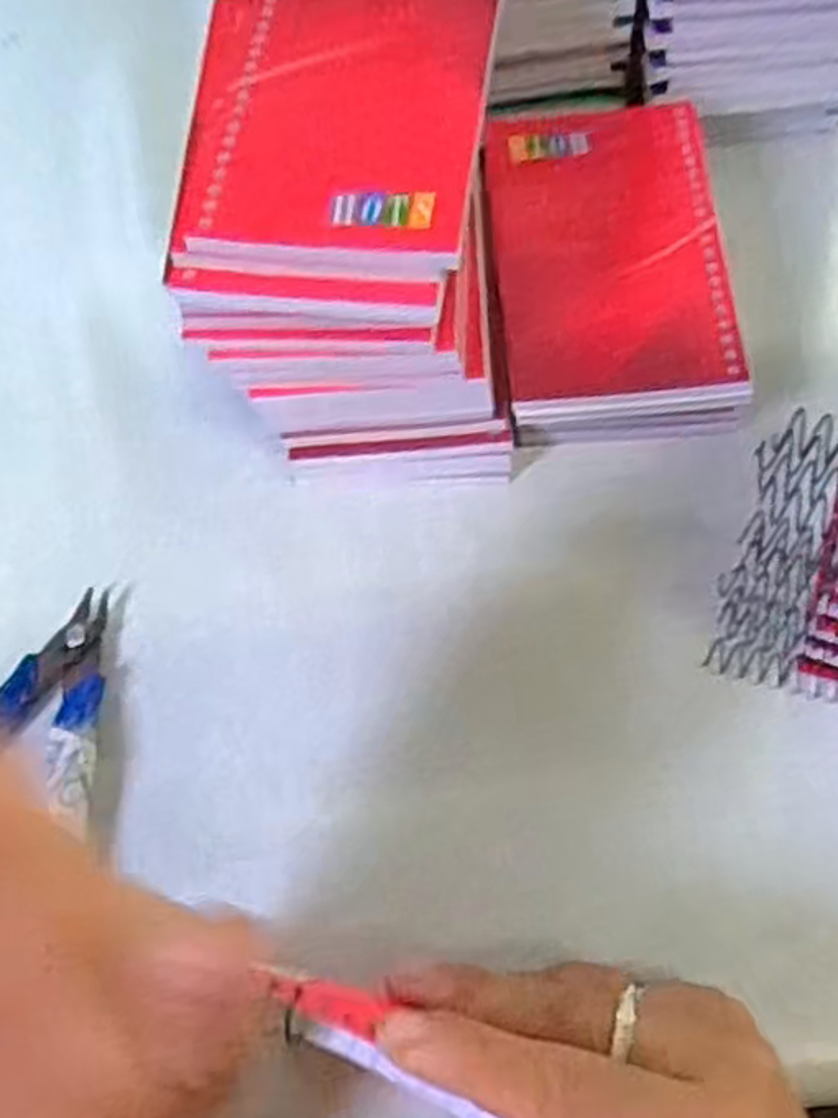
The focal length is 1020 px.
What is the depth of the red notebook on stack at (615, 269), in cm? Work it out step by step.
Endpoints: (591, 111), (635, 427)
True span: about 11.6 cm
Apparent span = sqrt((635 - 591)^2 + (427 - 111)^2) = 319 px
Distance from the camera = focal length * true span / apparent span = 1020 * 11.6 / 319 = 37.1 cm
